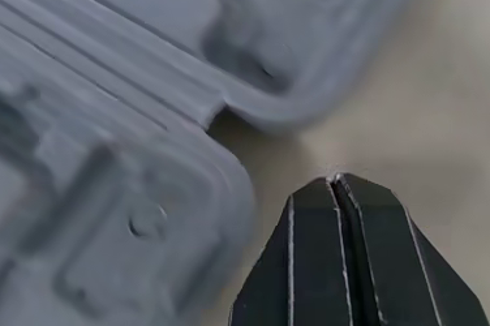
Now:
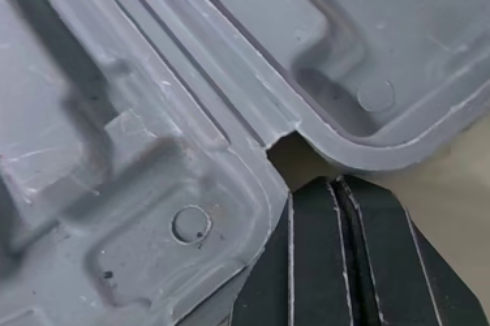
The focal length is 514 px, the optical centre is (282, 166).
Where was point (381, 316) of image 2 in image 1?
on the gripper
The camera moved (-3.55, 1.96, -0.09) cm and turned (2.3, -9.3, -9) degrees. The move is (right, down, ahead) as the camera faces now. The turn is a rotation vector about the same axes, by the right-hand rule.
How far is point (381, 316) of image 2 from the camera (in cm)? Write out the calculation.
Match in image 1: it moves with the camera, so can't triangulate
Depth by eye ≈ 6.0 cm
